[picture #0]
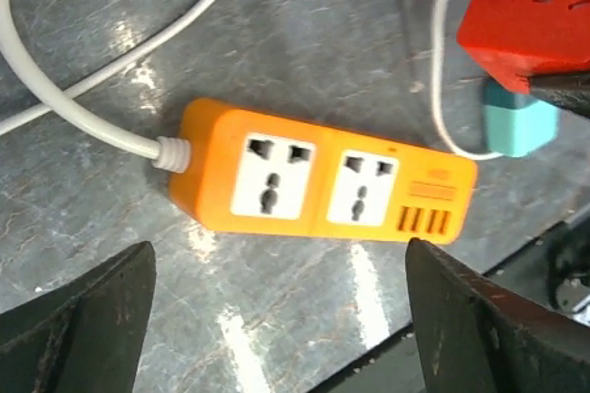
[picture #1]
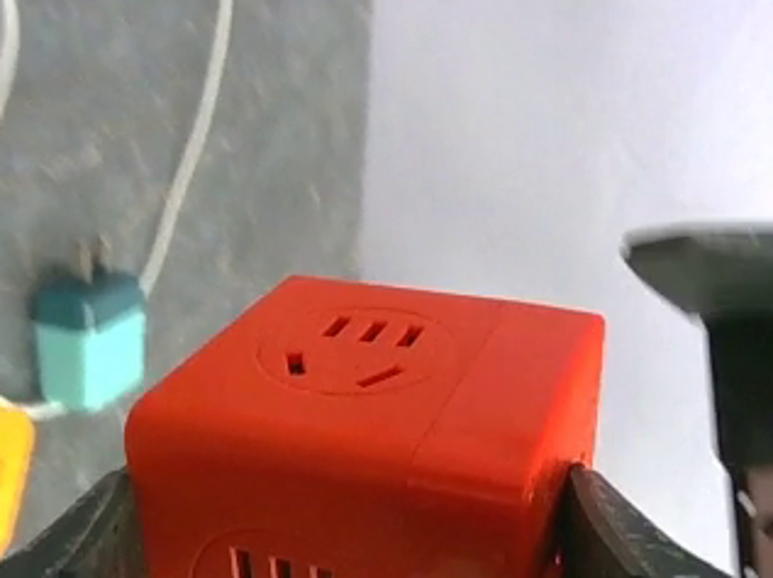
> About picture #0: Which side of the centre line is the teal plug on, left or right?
right
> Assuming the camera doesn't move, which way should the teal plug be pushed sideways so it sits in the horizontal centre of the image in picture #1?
right
